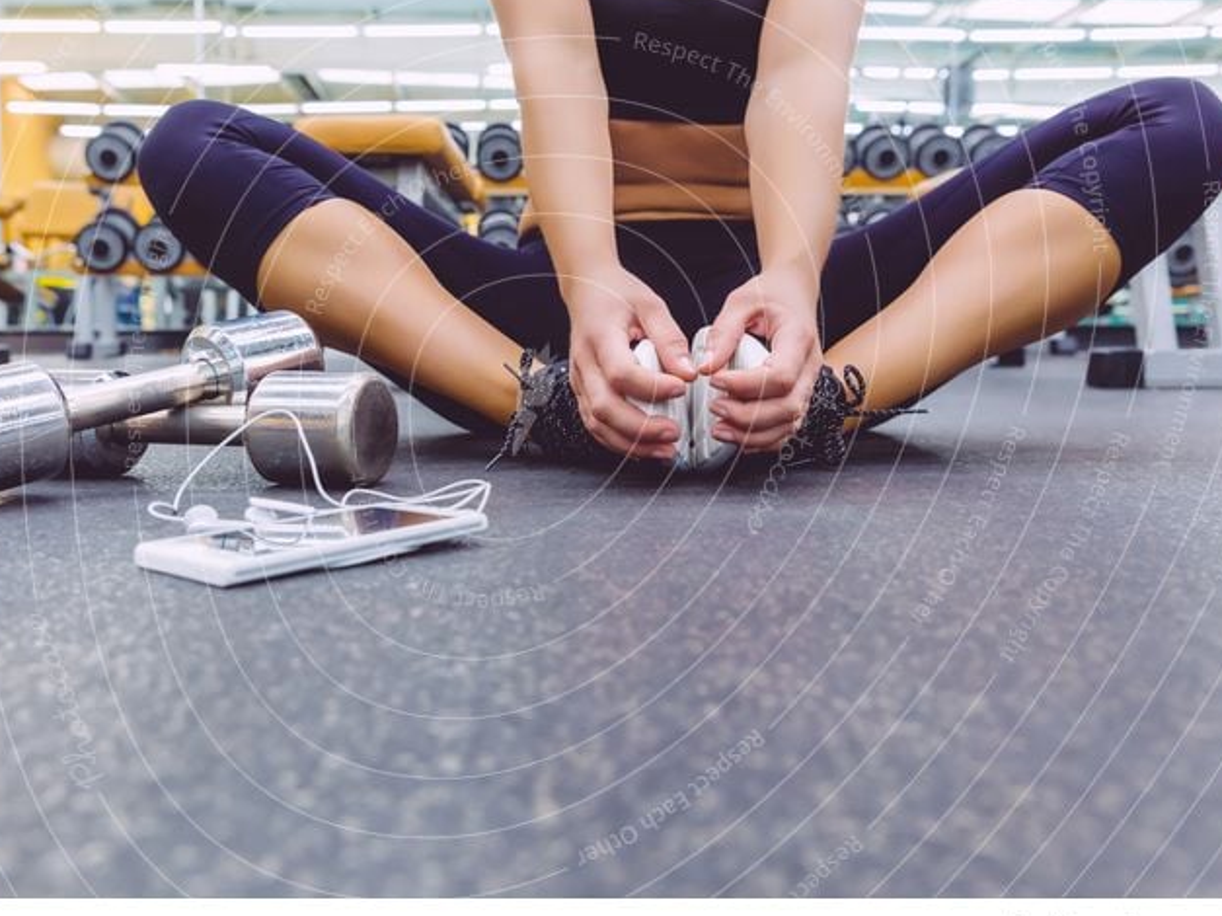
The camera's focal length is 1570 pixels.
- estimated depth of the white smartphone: 0.685 m
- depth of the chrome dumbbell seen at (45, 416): 0.816 m
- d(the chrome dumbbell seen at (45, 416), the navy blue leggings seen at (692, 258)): 0.453 m
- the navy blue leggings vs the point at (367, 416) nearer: the point at (367, 416)
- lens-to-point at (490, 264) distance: 1.047 m
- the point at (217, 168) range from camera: 0.993 m
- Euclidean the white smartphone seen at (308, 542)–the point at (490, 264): 0.404 m
